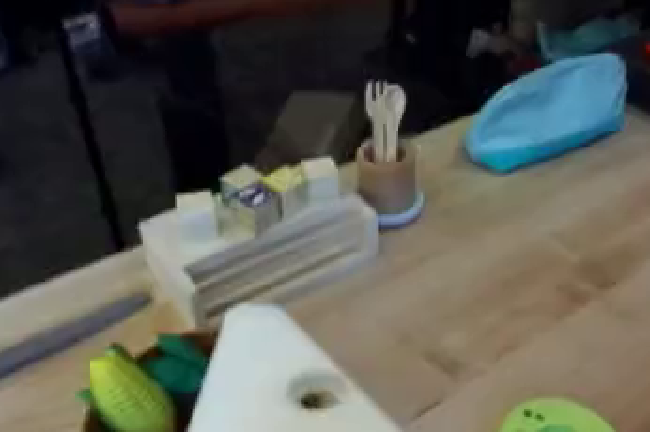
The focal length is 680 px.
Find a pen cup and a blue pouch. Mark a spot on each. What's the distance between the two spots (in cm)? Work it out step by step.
Pen cup: at (387, 179), depth ≈ 66.3 cm
Blue pouch: at (553, 111), depth ≈ 78.5 cm
Offset in the image plane ≈ 20.6 cm
Depth offset = 78.5 − 66.3 = 12.2 cm
Distance = √(offset in the image plane² + depth offset²) = √(20.6² + 12.2²) = 23.9 cm
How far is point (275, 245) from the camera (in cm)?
60.4
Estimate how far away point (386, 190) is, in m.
0.67
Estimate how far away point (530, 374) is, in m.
0.55
